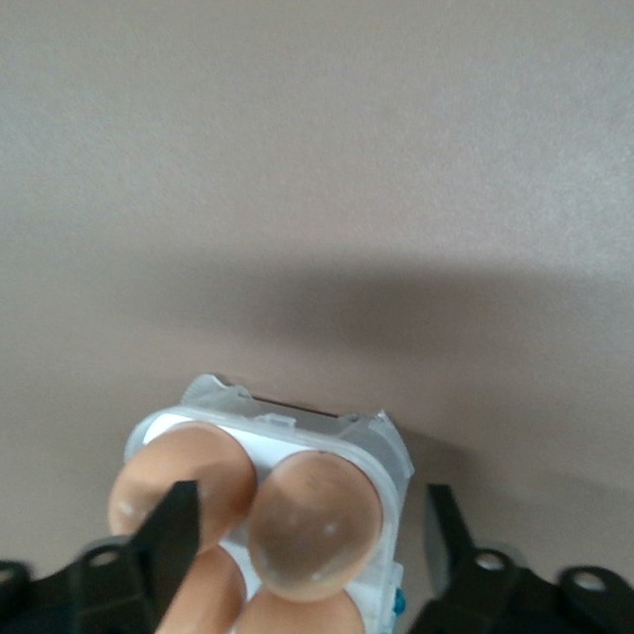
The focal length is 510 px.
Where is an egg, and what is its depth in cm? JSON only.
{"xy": [315, 515], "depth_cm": 14.7}
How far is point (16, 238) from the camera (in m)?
0.228
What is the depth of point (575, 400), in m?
0.176
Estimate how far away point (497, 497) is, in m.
0.187
